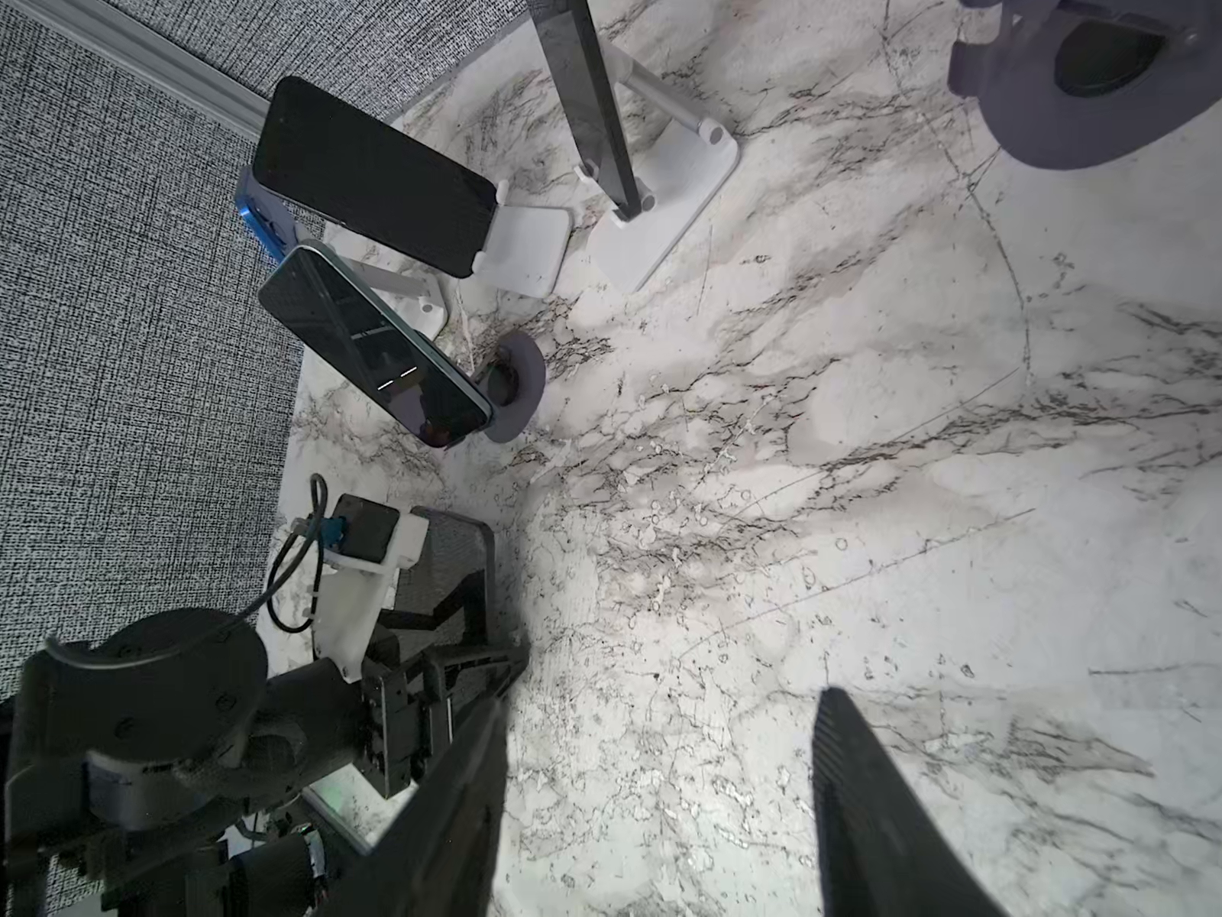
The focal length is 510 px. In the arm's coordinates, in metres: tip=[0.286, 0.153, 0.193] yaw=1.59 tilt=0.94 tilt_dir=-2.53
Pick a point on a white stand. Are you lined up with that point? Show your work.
White stand: pixel (680, 173)
Spot straight below the gripper: (859, 645)
Error right in the picture: about -0.073 m
Error up in the picture: about 0.266 m
Picture right, in the arm's axes = (cos(yaw), sin(yaw)) = (cos(1.59), sin(1.59)) = (-0.019, 1.000)
Picture up, in the arm's axes = (-sin(yaw), cos(yaw)) = (-1.000, -0.019)
Move = error right * picture right + error up * picture up = -0.073 * (-0.019, 1.000) + 0.266 * (-1.000, -0.019) = (-0.265, -0.078) m
Goal = tip + move = (0.286, 0.153) + (-0.265, -0.078) = (0.021, 0.075) m
Distance to move = sqrt((-0.265)^2 + (-0.078)^2) = 0.276 m
Lined up (within 0.02 m)? 0.276 >= 0.02, so no
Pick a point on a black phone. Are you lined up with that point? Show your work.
Black phone: pixel (319, 300)
Spot straight below the gripper: (859, 645)
Error right in the picture: about -0.250 m
Error up in the picture: about 0.183 m
Picture right, in the arm's axes = (cos(yaw), sin(yaw)) = (cos(1.59), sin(1.59)) = (-0.019, 1.000)
Picture up, in the arm's axes = (-sin(yaw), cos(yaw)) = (-1.000, -0.019)
Move = error right * picture right + error up * picture up = -0.250 * (-0.019, 1.000) + 0.183 * (-1.000, -0.019) = (-0.178, -0.253) m
Goal = tip + move = (0.286, 0.153) + (-0.178, -0.253) = (0.108, -0.100) m
Distance to move = sqrt((-0.178)^2 + (-0.253)^2) = 0.309 m
Lined up (within 0.02 m)? 0.309 >= 0.02, so no
